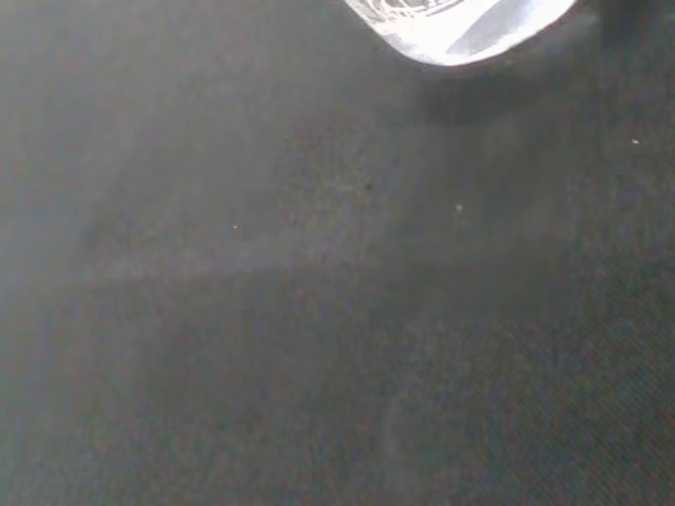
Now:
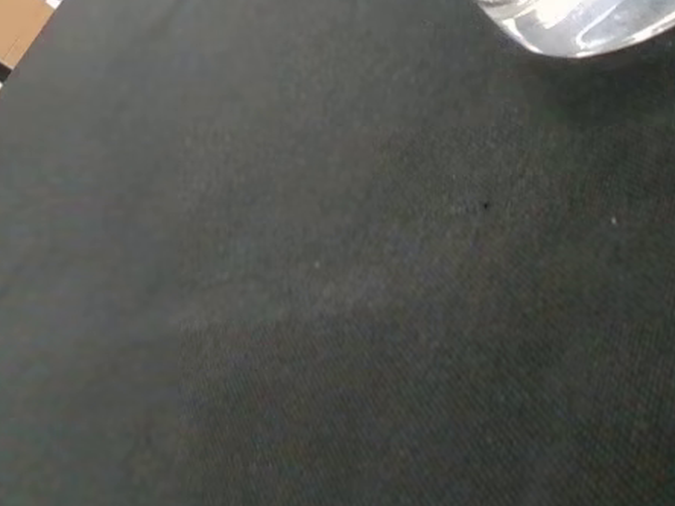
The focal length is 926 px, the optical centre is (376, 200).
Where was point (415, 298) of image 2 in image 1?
[314, 261]
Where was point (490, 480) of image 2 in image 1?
[364, 403]
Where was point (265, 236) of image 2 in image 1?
[190, 198]
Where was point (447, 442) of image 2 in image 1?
[335, 375]
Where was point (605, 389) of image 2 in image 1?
[445, 337]
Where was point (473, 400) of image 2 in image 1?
[354, 343]
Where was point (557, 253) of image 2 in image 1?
[418, 230]
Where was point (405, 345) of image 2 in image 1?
[305, 299]
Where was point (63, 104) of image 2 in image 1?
out of view
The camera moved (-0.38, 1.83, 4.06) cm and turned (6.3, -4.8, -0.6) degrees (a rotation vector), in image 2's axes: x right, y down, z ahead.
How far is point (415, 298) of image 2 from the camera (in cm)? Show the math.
Match in image 1: (314, 261)
Lens distortion: small
Without the rotation = (314, 261) rotated by (-6.3, 4.8, 0.6) degrees = (390, 364)
Disparity in y = 364 - 298 = 66 px
Pixels from centre = 364 - 200 = 164 px
Depth = (focal length * move down - pixels from centre * move ahead) / disparity = (926 * 1.83 - 164 * 4.06) / 66 = (1694.58 - 665.84) / 66 = 1028.74 / 66 = 15.6 cm
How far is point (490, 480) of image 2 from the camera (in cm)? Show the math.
Match in image 1: (364, 403)
Lens distortion: small
Without the rotation = (364, 403) rotated by (-6.3, 4.8, 0.6) degrees = (440, 514)
Disparity in x = 440 - 490 = -50 px
Pixels from centre = 440 - 376 = 64 px
Depth = (focal length * move right - pixels from centre * move ahead) / disparity = (926 * (-0.38) - 64 * 4.06) / (-50) = (-351.88 - 259.84) / (-50) = -611.72 / (-50) = 12.2 cm
